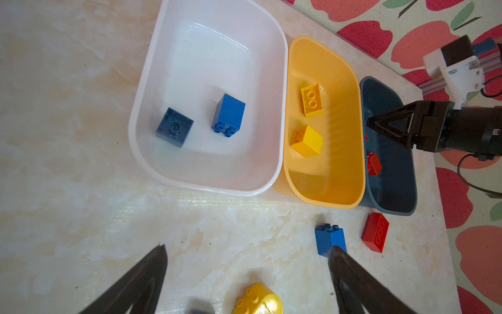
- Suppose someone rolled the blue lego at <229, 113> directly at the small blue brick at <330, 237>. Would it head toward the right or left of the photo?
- right
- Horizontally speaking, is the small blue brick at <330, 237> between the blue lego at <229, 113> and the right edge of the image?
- yes
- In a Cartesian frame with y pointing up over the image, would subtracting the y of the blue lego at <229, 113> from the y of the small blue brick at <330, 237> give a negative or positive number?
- negative
